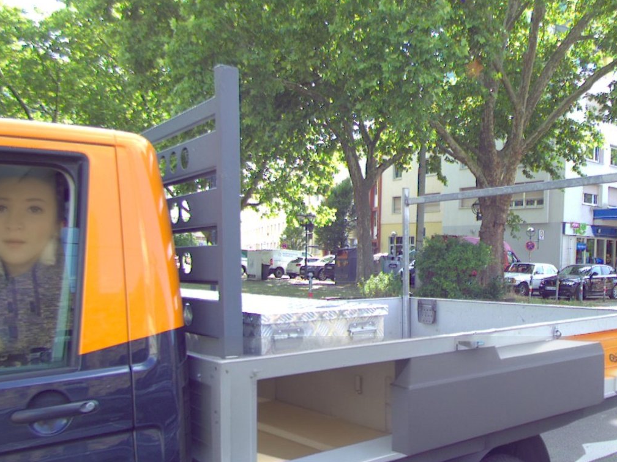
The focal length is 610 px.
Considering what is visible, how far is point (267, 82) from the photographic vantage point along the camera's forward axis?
172cm

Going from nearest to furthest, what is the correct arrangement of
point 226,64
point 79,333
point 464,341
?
point 226,64 < point 79,333 < point 464,341

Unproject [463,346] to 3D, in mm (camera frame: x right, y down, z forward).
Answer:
(1146, 821, 4336)

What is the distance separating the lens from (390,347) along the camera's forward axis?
4.61m

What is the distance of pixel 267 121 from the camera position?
1.77m

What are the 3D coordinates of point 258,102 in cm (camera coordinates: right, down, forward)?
(-14, -35, 176)

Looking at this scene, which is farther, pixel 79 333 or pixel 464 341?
pixel 464 341

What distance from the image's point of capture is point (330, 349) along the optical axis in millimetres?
4365

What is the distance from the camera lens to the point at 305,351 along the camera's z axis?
13.9 ft

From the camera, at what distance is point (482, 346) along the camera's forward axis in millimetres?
4161

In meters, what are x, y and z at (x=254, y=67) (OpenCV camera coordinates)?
(-0.14, -0.42, 1.70)

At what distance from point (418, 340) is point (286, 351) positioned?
3.86ft

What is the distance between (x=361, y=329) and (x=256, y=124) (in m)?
3.03

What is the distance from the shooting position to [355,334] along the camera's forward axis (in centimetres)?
451

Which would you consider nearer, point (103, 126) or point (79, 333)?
point (103, 126)

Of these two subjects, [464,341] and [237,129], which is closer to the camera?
[237,129]

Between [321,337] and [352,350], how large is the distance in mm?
298

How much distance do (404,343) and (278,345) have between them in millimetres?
1153

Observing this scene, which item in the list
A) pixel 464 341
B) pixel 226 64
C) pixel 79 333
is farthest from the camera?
pixel 464 341

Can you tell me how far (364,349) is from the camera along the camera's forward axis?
453 centimetres

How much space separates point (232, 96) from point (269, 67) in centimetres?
20

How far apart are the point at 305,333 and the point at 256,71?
9.10 feet

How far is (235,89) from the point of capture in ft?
6.41
